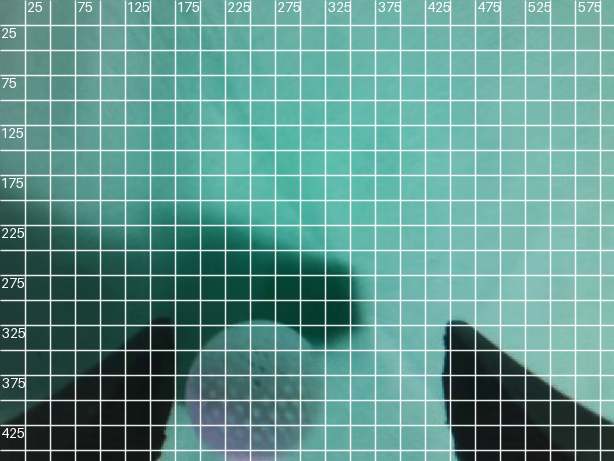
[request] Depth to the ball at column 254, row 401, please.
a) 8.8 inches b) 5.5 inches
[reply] b
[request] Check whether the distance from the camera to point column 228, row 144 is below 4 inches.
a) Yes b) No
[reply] b
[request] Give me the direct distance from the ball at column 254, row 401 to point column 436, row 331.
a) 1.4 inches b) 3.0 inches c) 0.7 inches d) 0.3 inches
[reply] b
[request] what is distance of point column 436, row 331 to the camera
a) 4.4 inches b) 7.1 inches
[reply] b
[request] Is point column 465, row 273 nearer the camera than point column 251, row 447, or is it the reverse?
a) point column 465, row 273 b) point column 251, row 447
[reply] b
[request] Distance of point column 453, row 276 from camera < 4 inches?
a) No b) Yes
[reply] a
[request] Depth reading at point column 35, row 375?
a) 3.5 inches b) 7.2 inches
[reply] b
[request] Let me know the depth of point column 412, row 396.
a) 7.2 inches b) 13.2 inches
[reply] a
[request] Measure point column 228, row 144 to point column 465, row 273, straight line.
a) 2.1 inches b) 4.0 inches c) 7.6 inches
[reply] b
